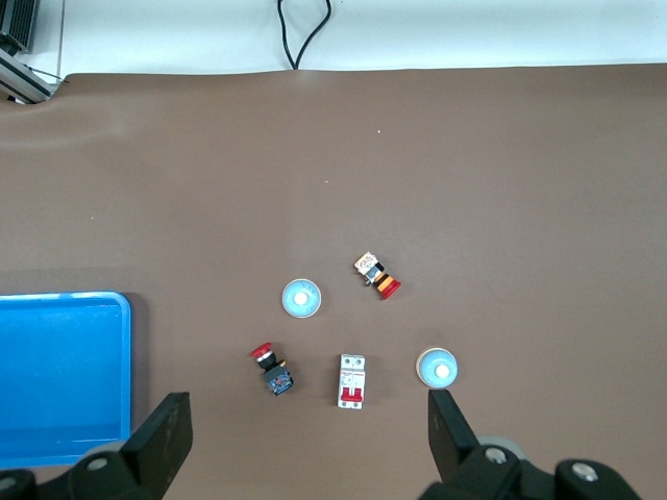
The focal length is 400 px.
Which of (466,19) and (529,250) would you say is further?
(466,19)

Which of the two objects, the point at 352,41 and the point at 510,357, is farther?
the point at 352,41

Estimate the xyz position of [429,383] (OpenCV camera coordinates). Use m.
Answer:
(0.147, 0.207, 0.630)

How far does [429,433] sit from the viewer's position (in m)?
0.15

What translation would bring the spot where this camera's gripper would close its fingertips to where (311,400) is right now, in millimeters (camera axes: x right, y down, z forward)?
(-29, 182, 490)

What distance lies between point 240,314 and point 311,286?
0.13m

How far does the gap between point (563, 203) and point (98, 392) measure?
0.84 meters

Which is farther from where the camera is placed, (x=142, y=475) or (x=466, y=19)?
(x=466, y=19)

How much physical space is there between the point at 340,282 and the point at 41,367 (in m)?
0.51

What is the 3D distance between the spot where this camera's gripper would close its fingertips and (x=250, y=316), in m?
0.52

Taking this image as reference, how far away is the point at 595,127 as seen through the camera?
0.70m

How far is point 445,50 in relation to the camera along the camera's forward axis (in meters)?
0.72

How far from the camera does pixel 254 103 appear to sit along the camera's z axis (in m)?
0.70

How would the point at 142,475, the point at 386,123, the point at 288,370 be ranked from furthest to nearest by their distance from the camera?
the point at 386,123 > the point at 288,370 > the point at 142,475

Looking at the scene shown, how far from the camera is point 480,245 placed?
680mm

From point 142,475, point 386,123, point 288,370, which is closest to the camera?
point 142,475

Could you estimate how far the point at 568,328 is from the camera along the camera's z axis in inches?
26.19

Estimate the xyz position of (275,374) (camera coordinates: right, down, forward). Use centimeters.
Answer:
(-9.4, 19.2, 62.9)

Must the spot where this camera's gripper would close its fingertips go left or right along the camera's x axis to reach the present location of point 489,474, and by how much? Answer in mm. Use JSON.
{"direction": "right", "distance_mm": 48}

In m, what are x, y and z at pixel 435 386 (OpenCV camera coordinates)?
(0.156, 0.213, 0.632)

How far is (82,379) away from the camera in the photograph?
0.65m

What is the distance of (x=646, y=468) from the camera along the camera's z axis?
2.104ft

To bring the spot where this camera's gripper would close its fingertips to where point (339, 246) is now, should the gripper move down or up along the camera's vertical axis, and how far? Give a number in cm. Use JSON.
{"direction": "up", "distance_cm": 6.9}

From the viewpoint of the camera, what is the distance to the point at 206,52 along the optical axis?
2.364ft

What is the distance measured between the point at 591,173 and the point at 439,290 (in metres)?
0.34

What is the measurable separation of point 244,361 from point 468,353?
1.208 ft

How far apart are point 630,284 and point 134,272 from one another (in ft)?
2.73
